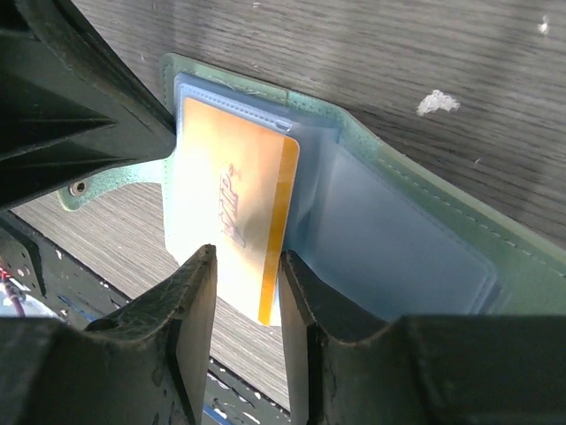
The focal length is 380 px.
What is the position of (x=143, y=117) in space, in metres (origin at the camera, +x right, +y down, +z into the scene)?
(-0.049, -0.033, 0.129)

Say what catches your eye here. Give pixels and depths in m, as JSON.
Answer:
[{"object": "gold-tan credit card", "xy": [231, 195], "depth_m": 0.143}]

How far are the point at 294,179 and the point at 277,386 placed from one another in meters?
0.14

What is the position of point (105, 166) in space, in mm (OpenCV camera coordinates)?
(-67, -17, 140)

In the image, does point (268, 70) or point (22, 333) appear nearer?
point (22, 333)

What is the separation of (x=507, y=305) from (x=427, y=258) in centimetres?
2.4

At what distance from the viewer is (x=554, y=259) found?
10.7 centimetres

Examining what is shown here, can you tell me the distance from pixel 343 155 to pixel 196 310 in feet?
0.21

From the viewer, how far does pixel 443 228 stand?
0.11m

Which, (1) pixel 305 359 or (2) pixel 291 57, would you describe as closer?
(1) pixel 305 359

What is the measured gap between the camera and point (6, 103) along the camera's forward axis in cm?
9.9

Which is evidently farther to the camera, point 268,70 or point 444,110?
point 268,70

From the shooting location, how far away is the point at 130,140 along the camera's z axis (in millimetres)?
137

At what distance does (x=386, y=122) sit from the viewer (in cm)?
11.8

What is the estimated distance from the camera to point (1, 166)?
115 mm

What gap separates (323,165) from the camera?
0.12 m

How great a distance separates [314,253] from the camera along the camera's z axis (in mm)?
134

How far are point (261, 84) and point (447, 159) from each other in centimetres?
6.4
